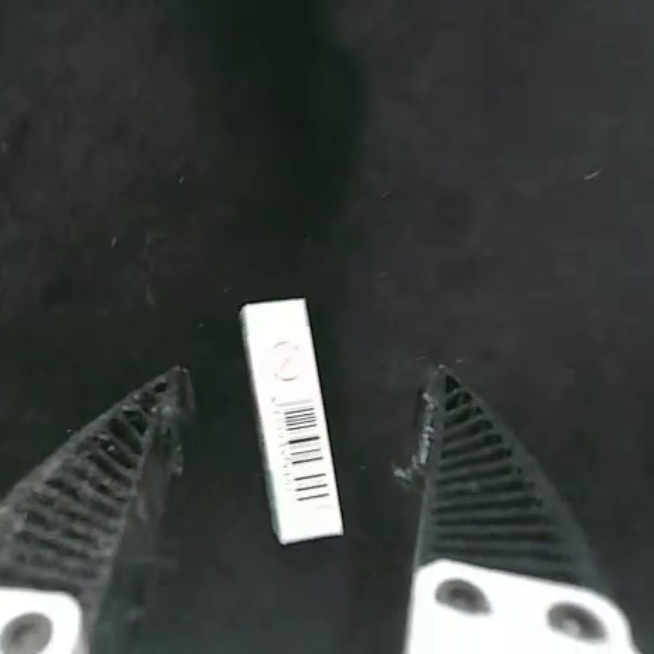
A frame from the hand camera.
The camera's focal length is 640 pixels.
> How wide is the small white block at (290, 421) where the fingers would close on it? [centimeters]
1.7
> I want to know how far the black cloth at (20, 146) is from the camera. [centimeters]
17.9
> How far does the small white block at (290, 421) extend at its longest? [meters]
0.061
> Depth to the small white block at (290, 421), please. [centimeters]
16.6
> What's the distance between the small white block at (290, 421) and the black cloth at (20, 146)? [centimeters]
10.6
